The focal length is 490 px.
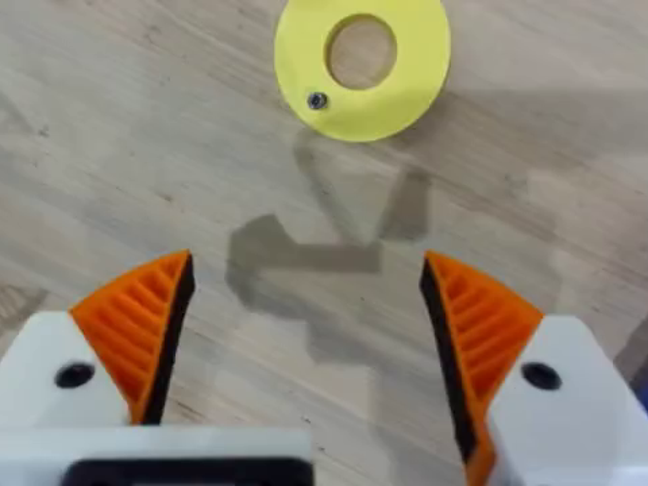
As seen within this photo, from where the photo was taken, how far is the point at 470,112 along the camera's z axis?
26.8 cm

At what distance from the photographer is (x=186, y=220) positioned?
0.975ft

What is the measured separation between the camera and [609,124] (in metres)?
0.263

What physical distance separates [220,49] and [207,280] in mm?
137

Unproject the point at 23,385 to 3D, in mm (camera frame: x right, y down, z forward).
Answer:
(-87, 41, 138)

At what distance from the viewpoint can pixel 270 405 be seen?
1.055ft

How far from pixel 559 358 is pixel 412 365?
0.502 ft

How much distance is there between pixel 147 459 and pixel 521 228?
231mm

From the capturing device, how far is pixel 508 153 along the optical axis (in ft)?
0.889

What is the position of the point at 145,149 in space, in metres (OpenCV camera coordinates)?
(-0.107, -0.056, 0.289)

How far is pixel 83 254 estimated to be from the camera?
0.309 meters

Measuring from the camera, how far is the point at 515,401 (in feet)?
0.469

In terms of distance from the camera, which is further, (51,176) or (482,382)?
(51,176)

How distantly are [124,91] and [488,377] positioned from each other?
0.808ft

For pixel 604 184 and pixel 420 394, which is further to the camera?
pixel 420 394

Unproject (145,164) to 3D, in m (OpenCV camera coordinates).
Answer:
(-0.108, -0.048, 0.291)

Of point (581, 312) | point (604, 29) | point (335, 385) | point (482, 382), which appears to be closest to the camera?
point (482, 382)

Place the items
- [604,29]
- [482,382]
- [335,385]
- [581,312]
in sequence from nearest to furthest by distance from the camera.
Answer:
1. [482,382]
2. [604,29]
3. [581,312]
4. [335,385]

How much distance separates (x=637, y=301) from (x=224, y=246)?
9.28 inches

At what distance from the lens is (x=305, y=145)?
280 mm

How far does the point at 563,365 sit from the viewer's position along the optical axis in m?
0.155

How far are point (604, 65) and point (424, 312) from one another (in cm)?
16.0

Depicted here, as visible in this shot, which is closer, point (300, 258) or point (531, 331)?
point (531, 331)
